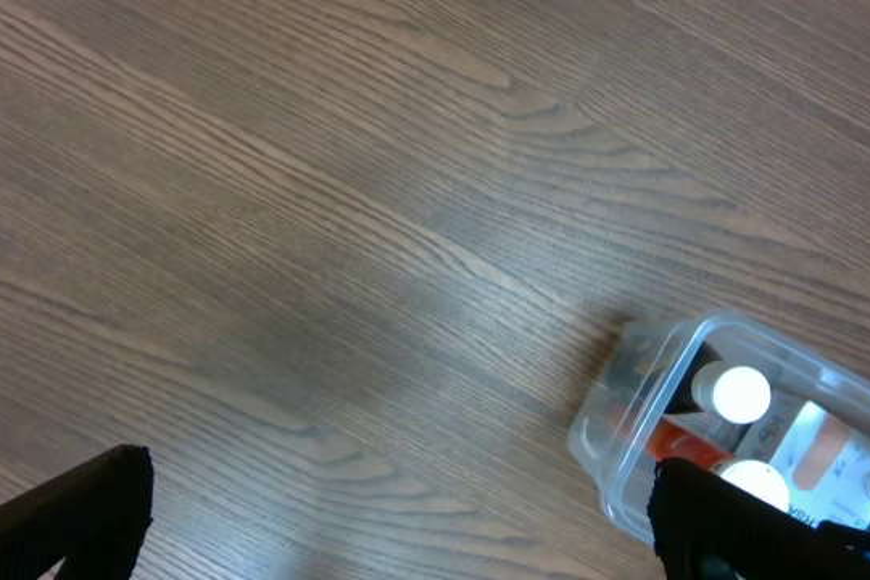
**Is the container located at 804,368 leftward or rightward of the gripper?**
Going by the photo, right.

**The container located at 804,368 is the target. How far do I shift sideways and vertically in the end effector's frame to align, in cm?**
You'd move 23.0cm to the right and 9.6cm down.

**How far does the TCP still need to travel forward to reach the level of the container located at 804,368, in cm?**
17.5cm.

